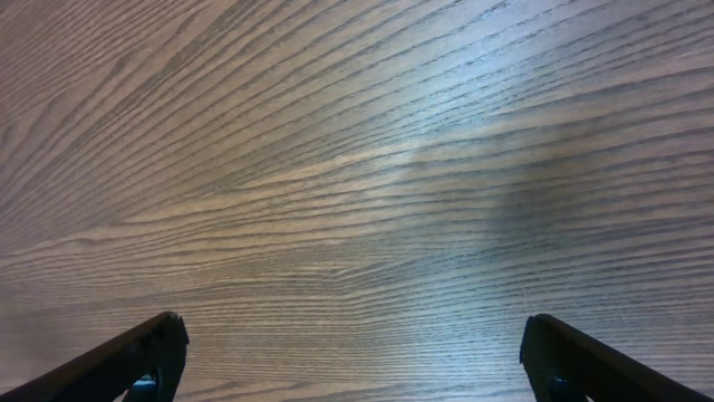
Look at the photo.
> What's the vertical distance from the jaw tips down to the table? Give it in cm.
13.4
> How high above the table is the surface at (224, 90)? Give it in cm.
0.0
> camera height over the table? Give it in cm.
21.0
